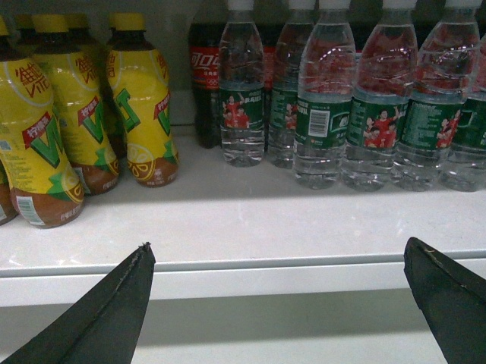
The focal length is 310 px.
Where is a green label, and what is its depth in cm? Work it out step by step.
Position in the image: (321, 120)
Opposite edges: (298, 122), (347, 125)
Size in the image = √((347 − 298)² + (125 − 122)²) = 49 px
True size ≈ 5.8 cm
Depth = focal length × true size ÷ size in the image = 310 × 5.8 ÷ 49 = 36.7 cm
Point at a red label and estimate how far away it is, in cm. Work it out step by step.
Position in the image: (205, 60)
Opposite edges: (204, 47), (204, 88)
Size in the image = 88 − 47 = 41 px
True size ≈ 5.6 cm
Depth = focal length × true size ÷ size in the image = 310 × 5.6 ÷ 41 = 42.3 cm
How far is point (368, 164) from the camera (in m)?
0.38
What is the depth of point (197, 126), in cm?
50.9
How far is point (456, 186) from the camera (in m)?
0.40
